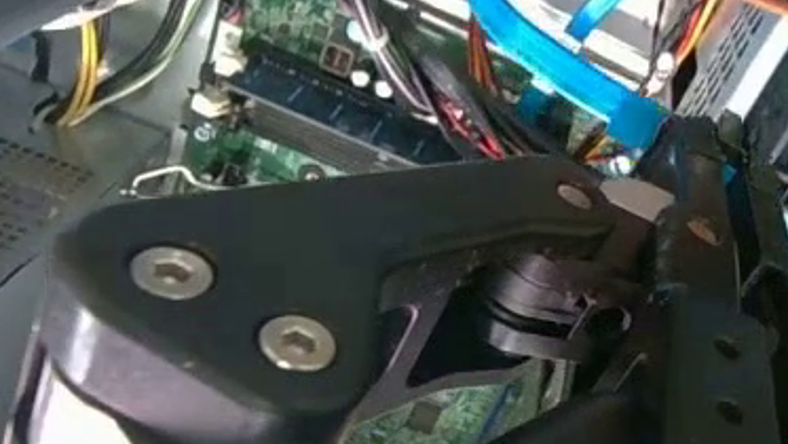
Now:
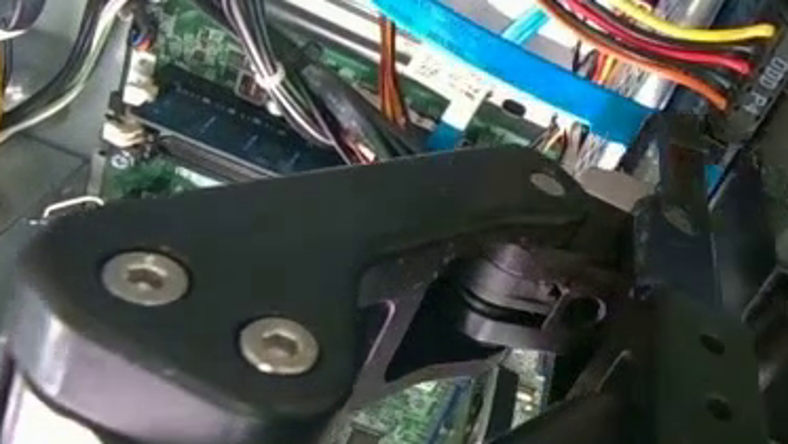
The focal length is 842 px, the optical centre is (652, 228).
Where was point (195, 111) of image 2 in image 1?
[282, 81]
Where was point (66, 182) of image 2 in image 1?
[150, 154]
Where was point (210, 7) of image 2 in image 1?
out of view
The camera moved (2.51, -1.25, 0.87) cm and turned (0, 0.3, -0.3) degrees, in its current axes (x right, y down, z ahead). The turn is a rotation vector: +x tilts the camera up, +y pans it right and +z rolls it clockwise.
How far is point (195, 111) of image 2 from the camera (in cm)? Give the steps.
In image 1: (282, 81)
Lens distortion: small
Corrected for the turn = (282, 81) rotated by (0, -0.3, 0.3) degrees = (278, 79)
Disparity in x = 278 - 195 = 83 px
Pixels from centre = 278 - 652 = -374 px
Depth = (focal length · move right - pixels from centre · move ahead) / disparity = (842 · 2.51 - (-374) · 0.87) / 83 = (2113.42 - (-325.38)) / 83 = 2438.8 / 83 = 29.4 cm
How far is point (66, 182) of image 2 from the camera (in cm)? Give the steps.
In image 1: (150, 154)
Lens distortion: too large to triangulate
Estimated depth ≈ 31.4 cm
